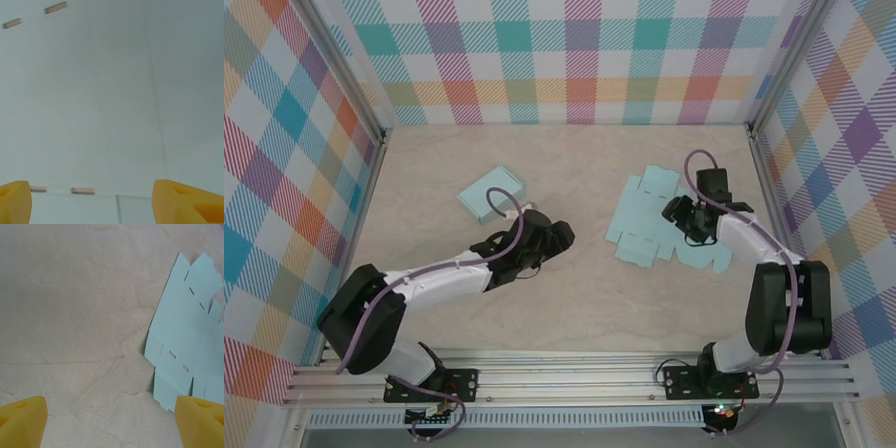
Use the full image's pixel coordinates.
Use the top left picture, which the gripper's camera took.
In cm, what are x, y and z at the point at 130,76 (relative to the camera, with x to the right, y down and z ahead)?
(1.2, -2.5, 16.3)

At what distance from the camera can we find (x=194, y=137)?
0.15 metres

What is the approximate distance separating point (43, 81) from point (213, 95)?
125 mm

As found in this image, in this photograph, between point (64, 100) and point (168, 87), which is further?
point (64, 100)

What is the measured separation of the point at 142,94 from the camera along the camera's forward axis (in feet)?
0.53

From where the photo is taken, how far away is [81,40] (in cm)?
17.2

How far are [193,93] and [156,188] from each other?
0.08 m

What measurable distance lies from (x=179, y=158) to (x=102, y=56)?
0.09 metres

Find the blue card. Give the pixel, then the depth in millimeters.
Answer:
(96,92), 172 millimeters

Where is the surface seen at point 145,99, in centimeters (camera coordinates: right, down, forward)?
(2.3, -0.9, 16.1)

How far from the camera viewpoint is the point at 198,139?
0.501 feet

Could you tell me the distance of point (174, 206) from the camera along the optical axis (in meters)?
0.07

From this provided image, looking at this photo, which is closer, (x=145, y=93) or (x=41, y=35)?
(x=145, y=93)

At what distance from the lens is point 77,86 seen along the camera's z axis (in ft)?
0.58

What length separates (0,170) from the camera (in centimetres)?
21.2

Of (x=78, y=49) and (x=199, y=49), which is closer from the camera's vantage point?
(x=199, y=49)

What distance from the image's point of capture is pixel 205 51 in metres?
0.15
